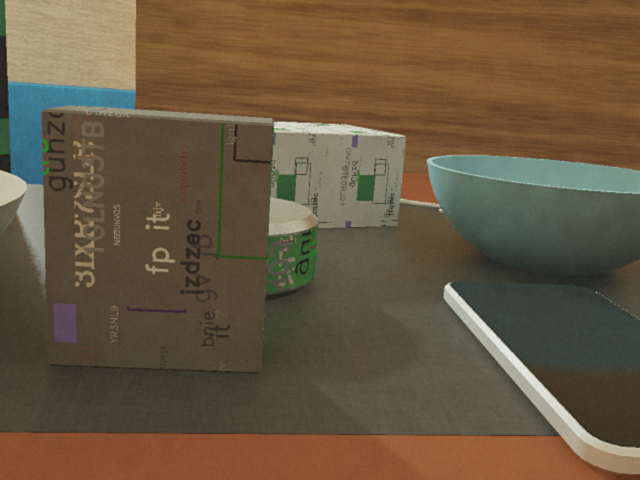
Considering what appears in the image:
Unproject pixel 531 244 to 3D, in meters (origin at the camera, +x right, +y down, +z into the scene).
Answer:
(0.110, 0.002, 0.355)

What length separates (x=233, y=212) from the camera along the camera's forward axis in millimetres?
215

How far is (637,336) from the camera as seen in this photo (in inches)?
10.47

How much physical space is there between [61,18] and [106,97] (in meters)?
1.848

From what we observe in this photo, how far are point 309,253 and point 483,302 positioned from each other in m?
0.081

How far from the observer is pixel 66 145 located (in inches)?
8.14

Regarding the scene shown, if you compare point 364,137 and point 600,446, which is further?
point 364,137

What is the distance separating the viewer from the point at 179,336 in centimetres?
22.3

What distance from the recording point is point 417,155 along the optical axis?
0.892 metres

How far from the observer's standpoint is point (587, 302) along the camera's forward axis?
306mm

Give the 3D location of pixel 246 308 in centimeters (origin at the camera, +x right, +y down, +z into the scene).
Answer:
(-2.4, 2.2, 22.2)

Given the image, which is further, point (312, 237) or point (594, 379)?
point (312, 237)

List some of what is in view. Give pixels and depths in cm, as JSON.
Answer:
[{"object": "phone", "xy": [565, 361], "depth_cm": 23.6}]

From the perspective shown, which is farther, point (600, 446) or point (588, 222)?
point (588, 222)

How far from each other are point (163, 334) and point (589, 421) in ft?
0.434

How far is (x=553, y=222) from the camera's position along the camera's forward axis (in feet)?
1.116

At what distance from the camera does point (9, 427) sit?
18.4cm

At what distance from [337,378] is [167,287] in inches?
2.52
